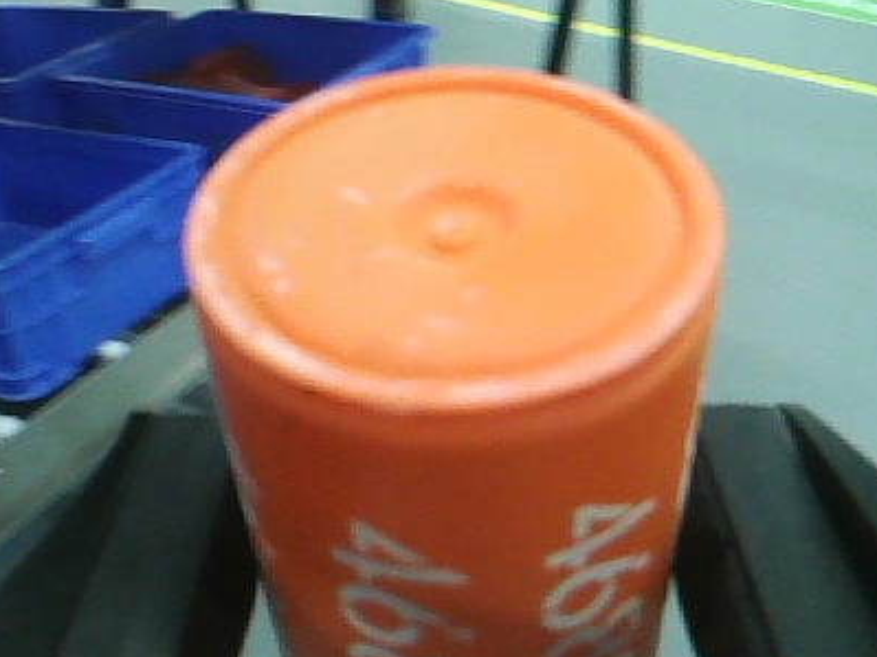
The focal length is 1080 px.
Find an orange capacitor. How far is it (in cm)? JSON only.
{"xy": [453, 332], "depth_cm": 8.0}
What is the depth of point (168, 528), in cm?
9.7
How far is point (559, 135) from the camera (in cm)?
9.9
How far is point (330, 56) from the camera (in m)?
1.709
